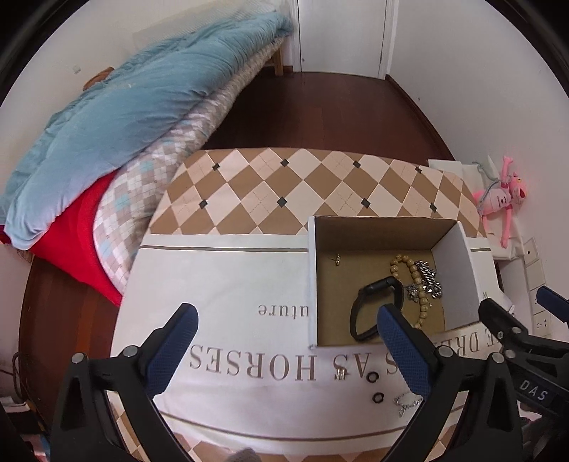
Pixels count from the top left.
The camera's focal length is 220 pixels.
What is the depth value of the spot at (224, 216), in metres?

0.31 metres

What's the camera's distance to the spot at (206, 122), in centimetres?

49 centimetres

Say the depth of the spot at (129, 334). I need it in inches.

9 inches

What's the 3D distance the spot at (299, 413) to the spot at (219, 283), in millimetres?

181 millimetres

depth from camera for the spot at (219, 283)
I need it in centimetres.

26 centimetres

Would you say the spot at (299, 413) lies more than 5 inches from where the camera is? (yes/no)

yes

